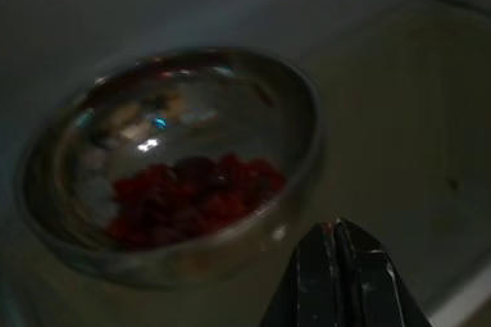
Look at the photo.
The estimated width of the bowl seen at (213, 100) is 15.9 centimetres.
